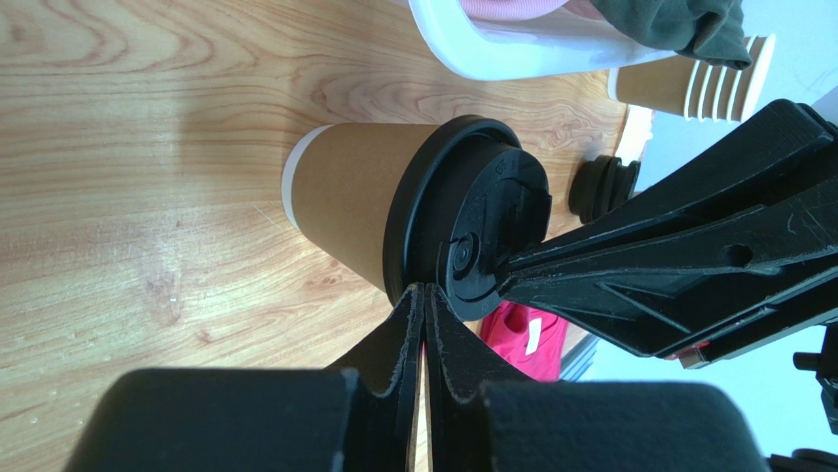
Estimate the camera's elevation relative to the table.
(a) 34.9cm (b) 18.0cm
b
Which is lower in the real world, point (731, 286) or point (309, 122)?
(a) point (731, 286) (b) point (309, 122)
b
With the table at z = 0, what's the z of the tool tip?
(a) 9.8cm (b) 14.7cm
a
